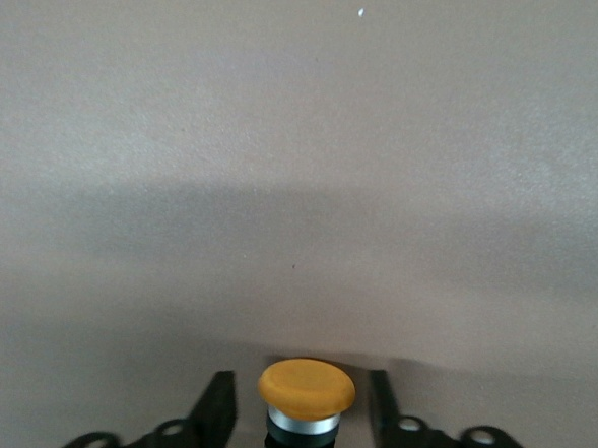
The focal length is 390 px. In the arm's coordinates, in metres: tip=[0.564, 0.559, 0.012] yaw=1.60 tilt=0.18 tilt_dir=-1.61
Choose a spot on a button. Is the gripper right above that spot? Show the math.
Button: at (305, 397)
Spot straight below the gripper: (301, 388)
Gap right in the image: about 0.006 m
Gap up in the image: about 0.008 m, ignoring height (the point only appears below the landing spot because of the viewpoint)
Image right, in the arm's axes = (cos(yaw), sin(yaw)) = (cos(1.60), sin(1.60)) = (-0.029, 1.000)
Image up, in the arm's axes = (-sin(yaw), cos(yaw)) = (-1.000, -0.029)
Move = gap right * image right + gap up * image up = 0.006 * (-0.029, 1.000) + 0.008 * (-1.000, -0.029) = (-0.008, 0.006) m
New position = tip + move = (0.564, 0.559) + (-0.008, 0.006) = (0.556, 0.565) m
Length of the move = sqrt((-0.008)^2 + 0.006^2) = 0.010 m
Lined up (within 0.02 m)? 0.010 < 0.02, so yes
